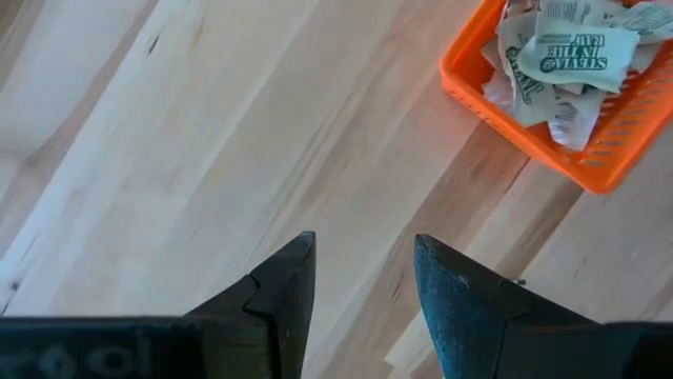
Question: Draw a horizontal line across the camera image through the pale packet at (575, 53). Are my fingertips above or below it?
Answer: Below.

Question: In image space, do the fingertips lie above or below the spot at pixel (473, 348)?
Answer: Above.

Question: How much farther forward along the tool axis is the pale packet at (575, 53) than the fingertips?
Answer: 4.0 inches.

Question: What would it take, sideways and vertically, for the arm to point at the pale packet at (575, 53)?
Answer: Right 4.7 inches / up 2.5 inches.

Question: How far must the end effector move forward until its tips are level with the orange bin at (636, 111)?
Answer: 3.8 inches.

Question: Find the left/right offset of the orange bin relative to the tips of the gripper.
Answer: Right 6.1 inches.

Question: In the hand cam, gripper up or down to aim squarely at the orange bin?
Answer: Up.

